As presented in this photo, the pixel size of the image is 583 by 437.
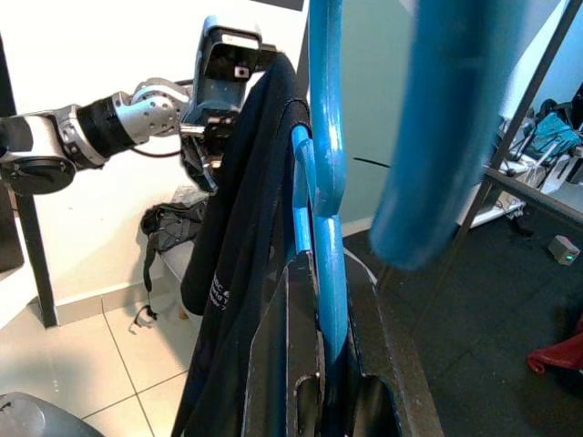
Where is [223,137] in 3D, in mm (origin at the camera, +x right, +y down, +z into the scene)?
(-57, -64, 304)

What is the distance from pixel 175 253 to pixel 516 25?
3.434 ft

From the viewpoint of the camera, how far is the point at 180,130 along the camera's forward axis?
31.1cm

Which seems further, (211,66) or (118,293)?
(118,293)

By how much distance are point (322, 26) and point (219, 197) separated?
22.9 centimetres

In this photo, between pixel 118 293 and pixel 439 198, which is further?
pixel 118 293

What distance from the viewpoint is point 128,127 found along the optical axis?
36.1 centimetres

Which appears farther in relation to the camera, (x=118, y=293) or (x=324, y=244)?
(x=118, y=293)

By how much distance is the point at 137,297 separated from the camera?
1.154 metres

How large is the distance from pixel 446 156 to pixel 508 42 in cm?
1.9

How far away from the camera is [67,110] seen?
0.358m

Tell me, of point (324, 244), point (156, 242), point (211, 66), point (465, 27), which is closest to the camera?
point (465, 27)

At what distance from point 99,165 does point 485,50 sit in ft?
1.316

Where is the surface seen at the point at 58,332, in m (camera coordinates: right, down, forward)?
(-0.734, 0.374, 1.139)

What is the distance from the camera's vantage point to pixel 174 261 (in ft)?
3.308

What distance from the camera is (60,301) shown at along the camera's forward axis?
1014 millimetres

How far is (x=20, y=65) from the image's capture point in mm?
771

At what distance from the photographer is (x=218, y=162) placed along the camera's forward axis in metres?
0.305

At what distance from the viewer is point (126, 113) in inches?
13.94

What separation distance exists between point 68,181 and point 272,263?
0.301 m

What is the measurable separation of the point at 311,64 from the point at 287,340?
0.187ft

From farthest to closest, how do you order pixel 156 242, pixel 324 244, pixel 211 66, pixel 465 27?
pixel 156 242, pixel 211 66, pixel 324 244, pixel 465 27

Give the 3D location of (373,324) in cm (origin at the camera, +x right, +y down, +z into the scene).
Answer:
(1.6, 2.1, 7.1)
